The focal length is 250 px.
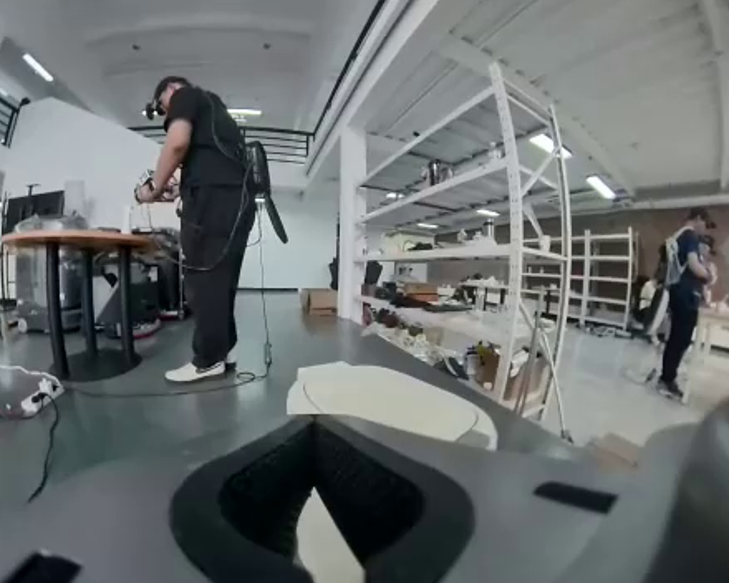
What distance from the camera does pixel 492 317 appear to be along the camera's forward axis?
5.579ft

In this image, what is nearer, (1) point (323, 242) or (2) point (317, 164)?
(2) point (317, 164)

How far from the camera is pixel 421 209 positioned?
2142 mm

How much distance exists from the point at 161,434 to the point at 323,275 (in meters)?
5.606

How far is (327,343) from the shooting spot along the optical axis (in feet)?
6.276

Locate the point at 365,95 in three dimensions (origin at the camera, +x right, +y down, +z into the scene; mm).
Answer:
(93, -1982, 2177)

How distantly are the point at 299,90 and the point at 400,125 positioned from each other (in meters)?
4.522

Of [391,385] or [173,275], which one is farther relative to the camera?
[173,275]

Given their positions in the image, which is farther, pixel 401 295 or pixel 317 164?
pixel 317 164

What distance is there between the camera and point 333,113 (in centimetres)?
282.6

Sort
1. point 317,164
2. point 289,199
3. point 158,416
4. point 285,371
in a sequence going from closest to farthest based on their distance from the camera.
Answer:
point 158,416
point 285,371
point 317,164
point 289,199

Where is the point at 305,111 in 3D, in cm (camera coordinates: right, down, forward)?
(-139.2, -491.6, 578.8)

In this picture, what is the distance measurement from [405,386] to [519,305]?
1042mm

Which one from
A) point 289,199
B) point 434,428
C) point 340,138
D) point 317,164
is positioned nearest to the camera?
point 434,428

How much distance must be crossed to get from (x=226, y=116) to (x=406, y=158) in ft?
4.863

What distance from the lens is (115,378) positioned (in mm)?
849

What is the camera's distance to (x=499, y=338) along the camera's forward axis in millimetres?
1195

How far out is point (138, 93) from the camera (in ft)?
12.576

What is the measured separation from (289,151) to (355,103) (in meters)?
3.122

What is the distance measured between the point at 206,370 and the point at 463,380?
1590mm

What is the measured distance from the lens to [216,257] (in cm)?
97.8

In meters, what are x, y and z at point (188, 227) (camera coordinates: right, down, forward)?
(-0.767, -0.290, 0.907)

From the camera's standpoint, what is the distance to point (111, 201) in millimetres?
2223
